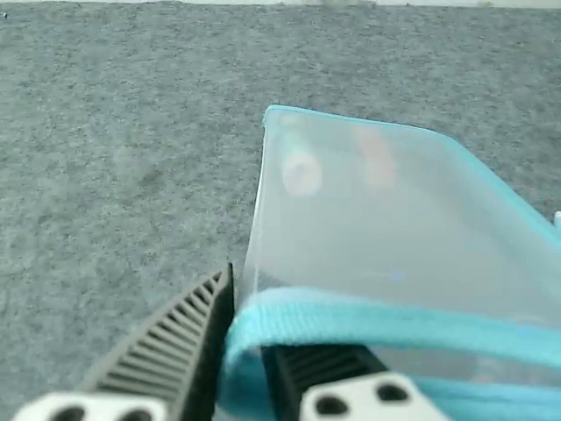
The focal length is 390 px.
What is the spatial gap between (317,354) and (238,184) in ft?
0.573

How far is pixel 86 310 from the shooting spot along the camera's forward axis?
0.669 ft

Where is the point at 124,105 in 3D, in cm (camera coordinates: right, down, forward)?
(-11.5, -7.9, 29.6)

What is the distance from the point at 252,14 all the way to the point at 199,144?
0.569 ft

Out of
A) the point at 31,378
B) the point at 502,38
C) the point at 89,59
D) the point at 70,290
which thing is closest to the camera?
the point at 31,378

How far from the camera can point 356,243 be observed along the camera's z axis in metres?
0.205

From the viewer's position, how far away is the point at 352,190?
0.231 m

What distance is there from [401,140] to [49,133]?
24.4 cm

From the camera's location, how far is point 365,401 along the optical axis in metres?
0.072

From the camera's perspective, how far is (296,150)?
0.826 ft

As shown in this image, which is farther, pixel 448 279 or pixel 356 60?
pixel 356 60

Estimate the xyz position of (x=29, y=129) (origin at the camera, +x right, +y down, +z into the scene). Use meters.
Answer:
(-0.176, -0.058, 0.280)

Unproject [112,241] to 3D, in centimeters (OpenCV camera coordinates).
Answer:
(-9.6, 1.7, 22.8)

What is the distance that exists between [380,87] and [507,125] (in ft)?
0.317

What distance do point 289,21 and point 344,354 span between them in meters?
0.348

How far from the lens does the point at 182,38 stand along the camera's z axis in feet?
1.145

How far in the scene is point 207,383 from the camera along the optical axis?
0.294 ft

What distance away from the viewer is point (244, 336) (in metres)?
0.098

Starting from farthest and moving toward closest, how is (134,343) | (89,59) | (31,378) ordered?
(89,59) → (31,378) → (134,343)

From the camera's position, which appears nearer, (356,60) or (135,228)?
(135,228)

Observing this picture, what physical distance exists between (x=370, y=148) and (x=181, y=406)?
21.5cm

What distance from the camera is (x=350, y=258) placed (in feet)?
0.649

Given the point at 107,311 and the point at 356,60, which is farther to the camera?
the point at 356,60
